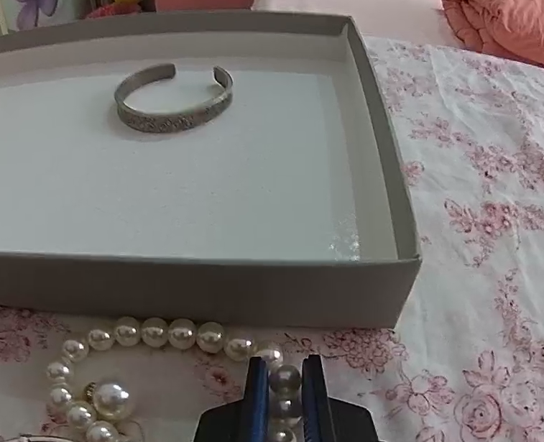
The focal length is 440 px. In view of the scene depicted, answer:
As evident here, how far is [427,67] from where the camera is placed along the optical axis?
0.949 ft

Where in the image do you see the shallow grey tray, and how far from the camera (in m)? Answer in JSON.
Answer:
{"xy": [100, 287], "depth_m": 0.127}

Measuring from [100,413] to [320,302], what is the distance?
0.074 metres

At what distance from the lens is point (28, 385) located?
0.405ft

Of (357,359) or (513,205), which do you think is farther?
(513,205)

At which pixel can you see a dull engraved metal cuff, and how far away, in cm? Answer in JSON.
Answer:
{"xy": [172, 108], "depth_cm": 23.4}

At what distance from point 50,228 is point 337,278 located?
0.407 ft

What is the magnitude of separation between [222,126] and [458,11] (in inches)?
50.39

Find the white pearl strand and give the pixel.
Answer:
(154,330)

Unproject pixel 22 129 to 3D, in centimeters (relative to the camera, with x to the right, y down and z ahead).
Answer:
(-14.6, -5.7, 22.8)

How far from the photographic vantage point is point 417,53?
30.7cm

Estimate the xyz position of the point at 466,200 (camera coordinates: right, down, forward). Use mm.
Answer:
(89, -11, 189)

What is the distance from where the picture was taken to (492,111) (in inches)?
9.84

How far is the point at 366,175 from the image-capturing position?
18.6 cm

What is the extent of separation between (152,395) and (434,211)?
135 mm

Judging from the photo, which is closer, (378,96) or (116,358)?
(116,358)

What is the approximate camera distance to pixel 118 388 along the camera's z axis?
121 mm

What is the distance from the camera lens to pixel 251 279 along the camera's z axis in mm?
120

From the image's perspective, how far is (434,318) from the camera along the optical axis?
0.144 m

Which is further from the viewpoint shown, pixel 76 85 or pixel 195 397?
pixel 76 85
